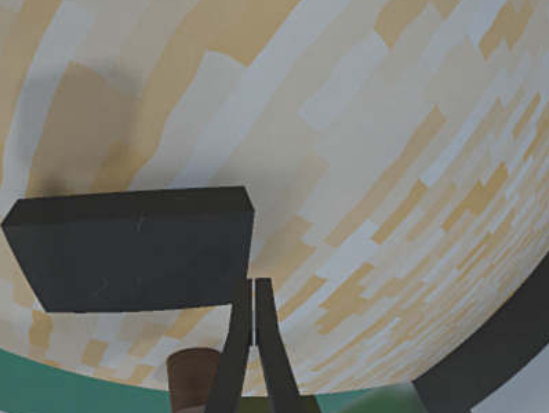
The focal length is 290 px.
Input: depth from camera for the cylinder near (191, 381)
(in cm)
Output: 22.1
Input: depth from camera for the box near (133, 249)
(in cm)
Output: 13.7
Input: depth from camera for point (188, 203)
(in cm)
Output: 14.4
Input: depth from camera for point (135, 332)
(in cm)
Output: 21.7
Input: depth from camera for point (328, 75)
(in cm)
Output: 14.5
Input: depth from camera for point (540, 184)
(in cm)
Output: 30.9
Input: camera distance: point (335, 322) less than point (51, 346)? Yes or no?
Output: no
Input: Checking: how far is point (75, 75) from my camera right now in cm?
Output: 10.4
